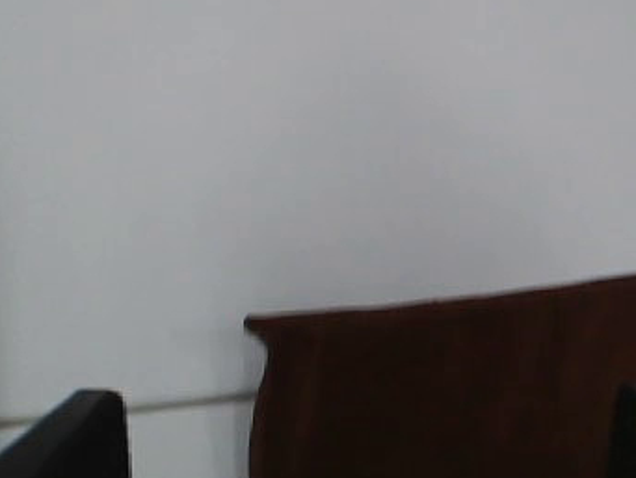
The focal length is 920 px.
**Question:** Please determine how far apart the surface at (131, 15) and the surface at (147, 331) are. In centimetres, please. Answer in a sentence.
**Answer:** The distance of the surface at (131, 15) from the surface at (147, 331) is about 9.8 centimeters.

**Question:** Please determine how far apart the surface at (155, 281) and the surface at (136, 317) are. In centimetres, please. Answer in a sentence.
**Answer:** The distance of the surface at (155, 281) from the surface at (136, 317) is about 1.3 centimeters.

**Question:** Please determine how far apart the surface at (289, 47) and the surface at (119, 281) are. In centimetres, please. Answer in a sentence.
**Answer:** The distance of the surface at (289, 47) from the surface at (119, 281) is about 9.0 centimeters.

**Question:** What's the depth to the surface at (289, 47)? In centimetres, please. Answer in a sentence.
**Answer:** The surface at (289, 47) appears at a camera distance of 26.4 centimeters.

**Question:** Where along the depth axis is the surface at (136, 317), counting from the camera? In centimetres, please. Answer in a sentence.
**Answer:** Judging by eye, the surface at (136, 317) is 29.2 centimeters from the camera.

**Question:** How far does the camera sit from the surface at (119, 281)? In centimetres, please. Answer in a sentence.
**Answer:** In camera coordinates, the surface at (119, 281) has a depth of 28.8 centimeters.

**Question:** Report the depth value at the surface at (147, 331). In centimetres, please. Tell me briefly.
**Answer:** The surface at (147, 331) is at a depth of 29.4 centimeters.

